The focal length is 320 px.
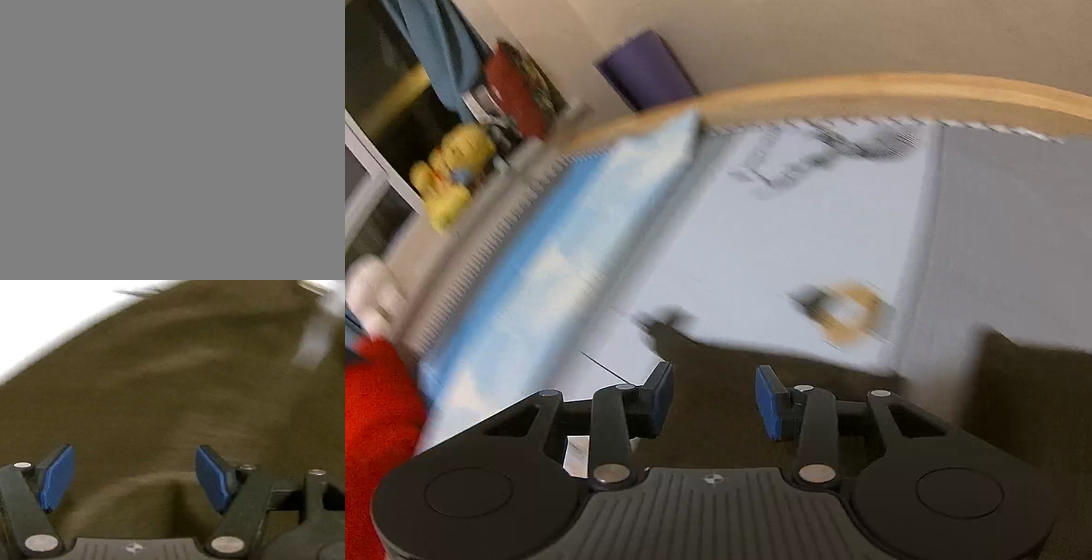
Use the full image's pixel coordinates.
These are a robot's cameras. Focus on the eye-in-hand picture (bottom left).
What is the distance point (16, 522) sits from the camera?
0.07m

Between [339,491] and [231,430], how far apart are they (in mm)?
217

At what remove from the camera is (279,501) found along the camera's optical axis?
0.10m

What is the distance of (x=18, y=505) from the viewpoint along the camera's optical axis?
0.248 feet

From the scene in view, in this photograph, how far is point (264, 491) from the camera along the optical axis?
0.09 m

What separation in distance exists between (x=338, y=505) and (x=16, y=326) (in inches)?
12.97

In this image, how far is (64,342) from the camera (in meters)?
0.30

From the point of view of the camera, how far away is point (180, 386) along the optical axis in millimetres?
313

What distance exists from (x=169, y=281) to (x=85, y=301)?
139 mm

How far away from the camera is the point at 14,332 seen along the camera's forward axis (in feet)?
0.98

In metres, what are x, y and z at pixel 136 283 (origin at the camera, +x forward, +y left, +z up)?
(0.410, 0.047, 0.185)

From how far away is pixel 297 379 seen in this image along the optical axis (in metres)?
0.38

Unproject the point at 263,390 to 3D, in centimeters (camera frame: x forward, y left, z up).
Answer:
(34.6, -10.0, 3.1)

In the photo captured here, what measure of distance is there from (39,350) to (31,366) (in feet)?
0.10

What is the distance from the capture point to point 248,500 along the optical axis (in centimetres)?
8.6

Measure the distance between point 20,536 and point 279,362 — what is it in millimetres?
371

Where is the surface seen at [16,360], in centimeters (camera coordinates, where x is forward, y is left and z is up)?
(28.2, 15.0, 5.5)
